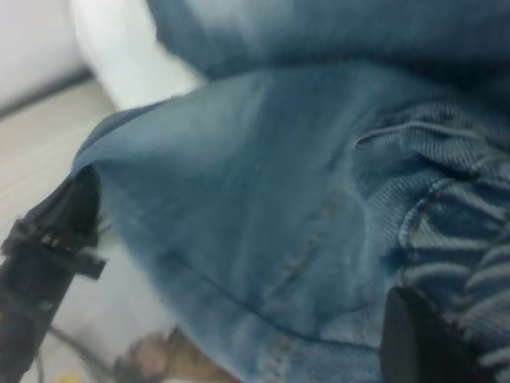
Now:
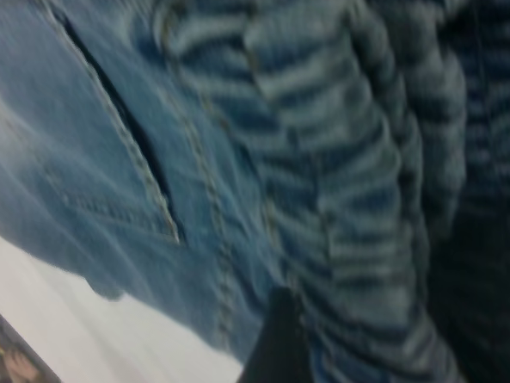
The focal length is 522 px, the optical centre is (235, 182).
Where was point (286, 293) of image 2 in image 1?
on the gripper
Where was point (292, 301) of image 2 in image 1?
on the gripper
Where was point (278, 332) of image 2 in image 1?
on the gripper
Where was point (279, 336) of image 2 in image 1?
on the gripper
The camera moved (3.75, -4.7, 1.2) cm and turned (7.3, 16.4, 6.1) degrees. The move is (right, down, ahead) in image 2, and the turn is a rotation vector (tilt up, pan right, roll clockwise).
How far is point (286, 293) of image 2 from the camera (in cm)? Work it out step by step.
Same point in image 1: it moves with the camera, so can't triangulate
Depth by eye: about 11.9 cm
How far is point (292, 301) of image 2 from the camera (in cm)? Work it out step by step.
Same point in image 1: it moves with the camera, so can't triangulate
Depth by eye: about 11.4 cm
